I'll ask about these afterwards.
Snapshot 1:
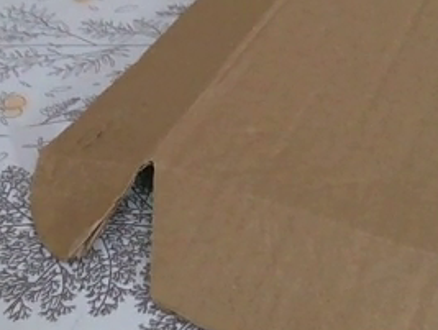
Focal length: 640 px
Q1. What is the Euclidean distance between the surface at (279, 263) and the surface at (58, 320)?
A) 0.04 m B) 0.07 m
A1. B

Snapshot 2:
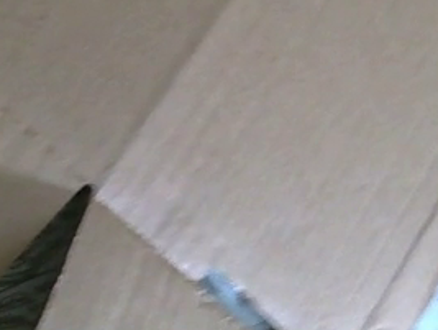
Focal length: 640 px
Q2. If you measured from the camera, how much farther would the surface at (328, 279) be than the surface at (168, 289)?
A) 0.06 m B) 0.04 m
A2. A

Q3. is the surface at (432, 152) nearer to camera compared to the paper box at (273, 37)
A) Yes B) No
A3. B

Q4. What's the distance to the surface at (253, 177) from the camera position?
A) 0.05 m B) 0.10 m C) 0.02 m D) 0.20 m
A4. D

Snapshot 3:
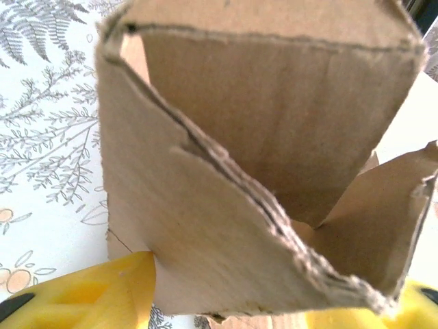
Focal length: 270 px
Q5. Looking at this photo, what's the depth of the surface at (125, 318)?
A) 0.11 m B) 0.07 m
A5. B

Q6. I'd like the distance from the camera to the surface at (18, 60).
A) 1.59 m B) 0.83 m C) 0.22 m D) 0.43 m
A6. C

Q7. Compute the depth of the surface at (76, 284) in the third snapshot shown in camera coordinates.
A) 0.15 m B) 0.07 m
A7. B

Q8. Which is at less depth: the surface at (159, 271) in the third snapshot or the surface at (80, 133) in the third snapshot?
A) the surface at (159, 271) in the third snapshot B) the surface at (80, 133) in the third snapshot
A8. A

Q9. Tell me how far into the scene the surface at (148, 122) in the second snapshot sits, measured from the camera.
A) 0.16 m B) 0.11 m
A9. A

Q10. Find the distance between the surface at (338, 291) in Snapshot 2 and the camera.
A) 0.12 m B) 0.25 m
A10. B

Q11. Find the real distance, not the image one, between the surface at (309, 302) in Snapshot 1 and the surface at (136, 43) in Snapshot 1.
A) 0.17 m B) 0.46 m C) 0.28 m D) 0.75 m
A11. A

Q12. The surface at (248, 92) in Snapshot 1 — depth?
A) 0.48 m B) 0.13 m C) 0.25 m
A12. C

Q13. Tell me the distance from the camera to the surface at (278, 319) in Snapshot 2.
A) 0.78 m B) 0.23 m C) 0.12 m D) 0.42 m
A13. B

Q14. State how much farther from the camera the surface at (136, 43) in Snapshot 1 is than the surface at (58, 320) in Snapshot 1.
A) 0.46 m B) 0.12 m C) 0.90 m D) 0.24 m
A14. B

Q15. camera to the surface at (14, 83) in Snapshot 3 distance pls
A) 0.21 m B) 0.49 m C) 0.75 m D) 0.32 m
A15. A

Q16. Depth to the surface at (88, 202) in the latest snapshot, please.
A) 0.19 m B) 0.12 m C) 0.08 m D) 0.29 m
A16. A

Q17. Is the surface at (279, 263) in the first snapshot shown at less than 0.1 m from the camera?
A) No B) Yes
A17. A

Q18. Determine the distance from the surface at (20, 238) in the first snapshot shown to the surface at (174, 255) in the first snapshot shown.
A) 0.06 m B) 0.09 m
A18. A

